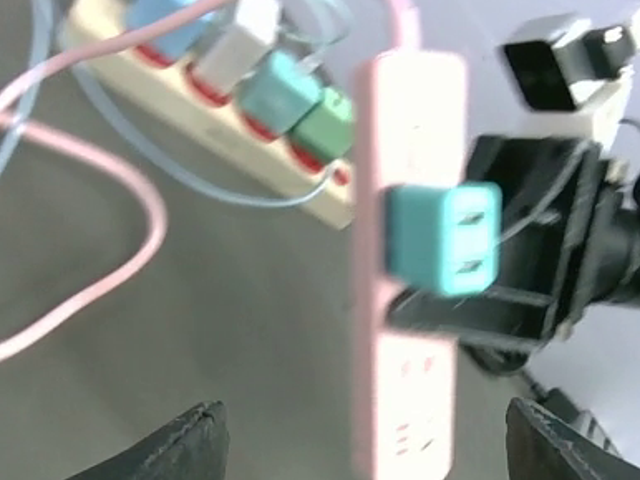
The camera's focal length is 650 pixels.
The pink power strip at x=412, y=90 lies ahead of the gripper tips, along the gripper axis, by 7 inches.
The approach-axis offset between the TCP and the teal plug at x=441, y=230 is 4 inches.
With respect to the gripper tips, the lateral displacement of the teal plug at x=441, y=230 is 1 inch to the right.
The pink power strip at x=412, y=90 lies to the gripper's right.
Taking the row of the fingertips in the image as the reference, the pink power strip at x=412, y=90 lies above it.
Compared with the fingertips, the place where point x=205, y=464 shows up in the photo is lower.
